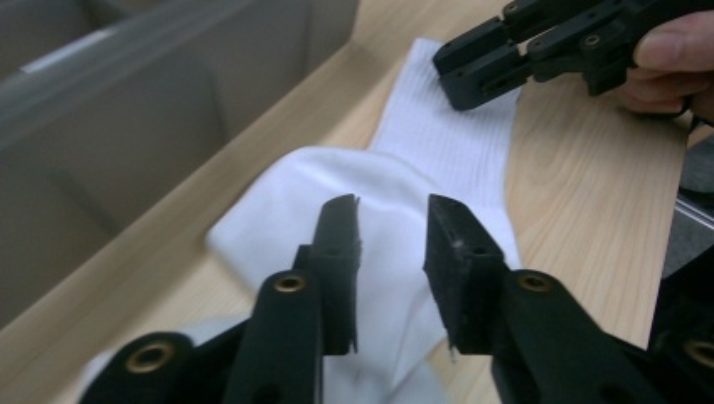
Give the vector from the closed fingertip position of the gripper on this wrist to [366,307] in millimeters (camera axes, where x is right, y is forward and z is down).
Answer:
(-6, 26, 33)

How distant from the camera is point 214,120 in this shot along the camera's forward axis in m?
0.151

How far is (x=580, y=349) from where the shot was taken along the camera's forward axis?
0.055 meters

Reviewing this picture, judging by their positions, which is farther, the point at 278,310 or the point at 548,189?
the point at 548,189

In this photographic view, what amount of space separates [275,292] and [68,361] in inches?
4.13

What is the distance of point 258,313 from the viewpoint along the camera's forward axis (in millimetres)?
63

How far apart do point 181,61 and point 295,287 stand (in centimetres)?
8.7

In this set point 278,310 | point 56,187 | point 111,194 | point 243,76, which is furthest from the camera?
point 243,76

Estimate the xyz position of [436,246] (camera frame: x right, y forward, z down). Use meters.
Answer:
(0.020, 0.092, 0.011)

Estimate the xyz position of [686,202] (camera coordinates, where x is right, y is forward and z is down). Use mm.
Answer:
(940, 1036, 1)

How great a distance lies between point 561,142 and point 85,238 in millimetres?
236

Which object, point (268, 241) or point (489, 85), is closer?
point (268, 241)

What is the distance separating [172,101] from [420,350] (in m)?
0.126

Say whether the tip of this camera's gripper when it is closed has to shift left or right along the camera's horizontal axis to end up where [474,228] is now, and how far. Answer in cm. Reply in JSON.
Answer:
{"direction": "right", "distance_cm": 1.8}

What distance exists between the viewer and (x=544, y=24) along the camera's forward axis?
19.0cm

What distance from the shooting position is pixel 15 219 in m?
0.100

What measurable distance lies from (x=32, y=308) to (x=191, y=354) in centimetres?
11.2

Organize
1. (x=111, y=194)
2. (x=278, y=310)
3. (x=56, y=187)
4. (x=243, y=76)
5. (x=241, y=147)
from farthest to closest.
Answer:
(x=241, y=147) → (x=243, y=76) → (x=111, y=194) → (x=56, y=187) → (x=278, y=310)

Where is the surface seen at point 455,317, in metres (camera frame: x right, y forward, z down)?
(0.021, 0.080, 0.025)

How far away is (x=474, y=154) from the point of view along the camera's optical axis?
19.5 cm

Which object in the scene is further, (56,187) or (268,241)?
(268,241)

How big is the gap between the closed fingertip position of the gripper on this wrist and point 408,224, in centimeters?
4.5

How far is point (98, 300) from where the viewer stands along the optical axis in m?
0.133

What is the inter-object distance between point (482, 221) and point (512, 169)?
42mm

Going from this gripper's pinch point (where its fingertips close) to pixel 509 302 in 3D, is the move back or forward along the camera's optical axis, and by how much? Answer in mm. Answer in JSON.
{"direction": "back", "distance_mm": 45}

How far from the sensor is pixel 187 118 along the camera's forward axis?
0.136 metres

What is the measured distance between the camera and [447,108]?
208 millimetres
